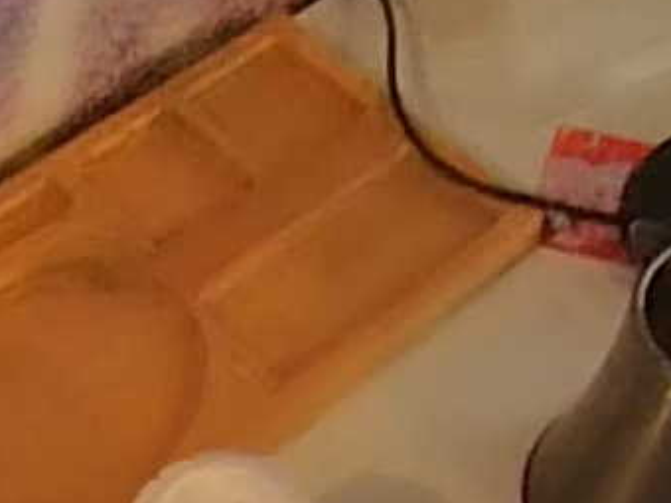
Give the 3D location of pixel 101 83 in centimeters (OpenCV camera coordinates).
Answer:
(-14.9, -10.7, 85.0)

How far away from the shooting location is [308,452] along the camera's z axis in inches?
27.89

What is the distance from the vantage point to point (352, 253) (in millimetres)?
773

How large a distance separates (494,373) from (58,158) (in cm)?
29.9

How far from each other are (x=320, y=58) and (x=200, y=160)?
10.8 cm

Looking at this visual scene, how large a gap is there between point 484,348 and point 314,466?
0.115 m

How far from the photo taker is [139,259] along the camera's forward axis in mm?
771

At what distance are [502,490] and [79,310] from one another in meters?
0.254

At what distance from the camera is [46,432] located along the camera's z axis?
0.708 m

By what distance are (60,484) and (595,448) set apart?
27.3 centimetres

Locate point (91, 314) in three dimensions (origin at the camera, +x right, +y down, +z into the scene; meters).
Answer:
(-0.138, 0.036, 0.750)

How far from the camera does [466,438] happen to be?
0.713m

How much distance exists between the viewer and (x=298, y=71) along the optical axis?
0.850 metres

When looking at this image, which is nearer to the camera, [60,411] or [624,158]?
[60,411]

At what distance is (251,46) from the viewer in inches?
34.20

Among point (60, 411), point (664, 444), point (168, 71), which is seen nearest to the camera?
point (664, 444)

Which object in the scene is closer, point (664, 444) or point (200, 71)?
point (664, 444)

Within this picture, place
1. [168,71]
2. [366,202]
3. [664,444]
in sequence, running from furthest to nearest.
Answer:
[168,71]
[366,202]
[664,444]

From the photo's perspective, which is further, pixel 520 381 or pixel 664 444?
pixel 520 381

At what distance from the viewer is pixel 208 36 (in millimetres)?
882

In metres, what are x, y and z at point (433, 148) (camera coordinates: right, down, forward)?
(0.057, -0.060, 0.799)

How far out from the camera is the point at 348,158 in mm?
809

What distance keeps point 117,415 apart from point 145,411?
0.050 feet
